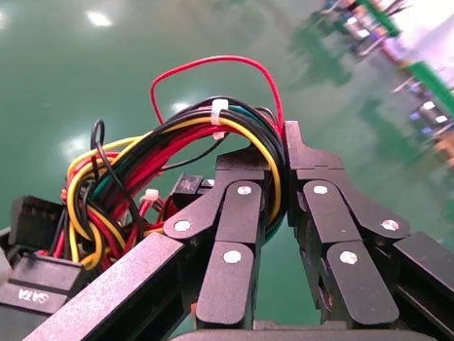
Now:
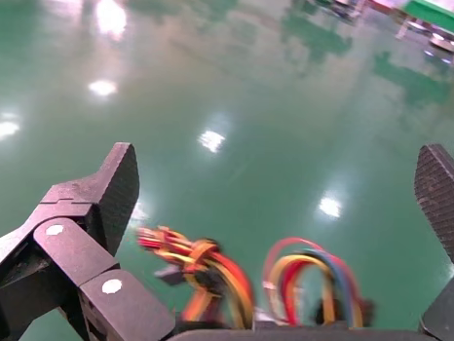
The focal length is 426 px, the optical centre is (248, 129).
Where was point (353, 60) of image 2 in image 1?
[344, 94]
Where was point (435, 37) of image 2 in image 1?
[425, 105]
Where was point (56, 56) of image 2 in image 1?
out of view
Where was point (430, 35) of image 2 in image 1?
[421, 101]
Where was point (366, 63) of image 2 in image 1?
[355, 102]
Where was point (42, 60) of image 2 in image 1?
out of view
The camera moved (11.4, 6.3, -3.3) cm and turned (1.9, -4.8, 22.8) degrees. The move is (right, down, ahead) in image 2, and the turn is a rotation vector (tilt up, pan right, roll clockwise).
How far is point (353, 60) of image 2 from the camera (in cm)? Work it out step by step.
In image 1: (344, 94)
Lens distortion: small
Without the rotation = (344, 94) rotated by (-1.9, 4.8, -22.8) degrees = (362, 65)
Parallax in x = 362 - 353 = 9 px, too small to triangulate
Depth by eye ≈ 416.0 cm
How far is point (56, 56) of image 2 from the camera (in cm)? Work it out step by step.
In image 1: out of view, so can't triangulate
Depth by eye ≈ 245.4 cm
